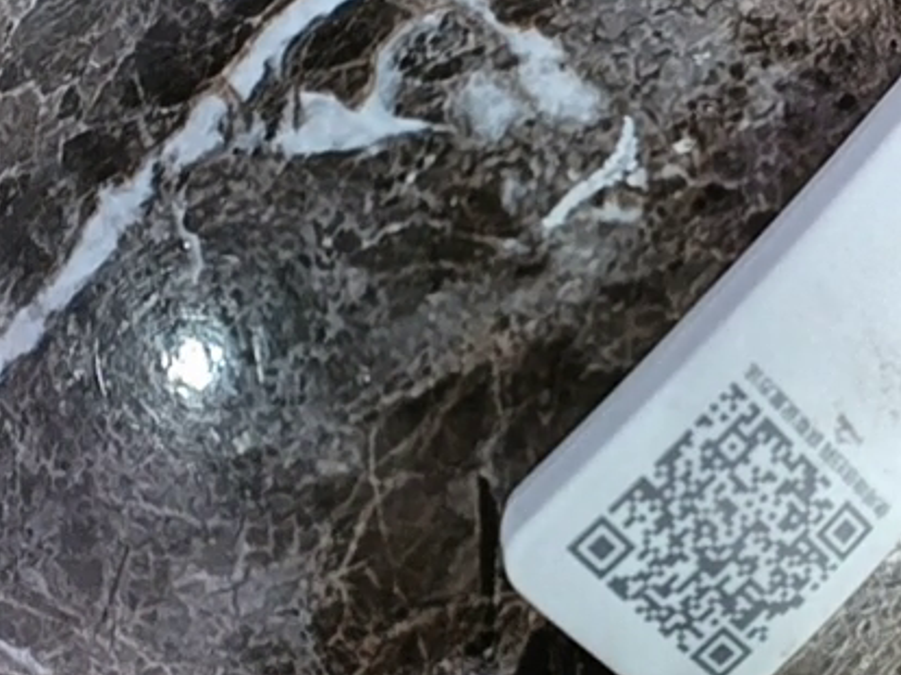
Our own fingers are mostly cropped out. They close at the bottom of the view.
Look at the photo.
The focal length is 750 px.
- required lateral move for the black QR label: right
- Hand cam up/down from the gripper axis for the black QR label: up
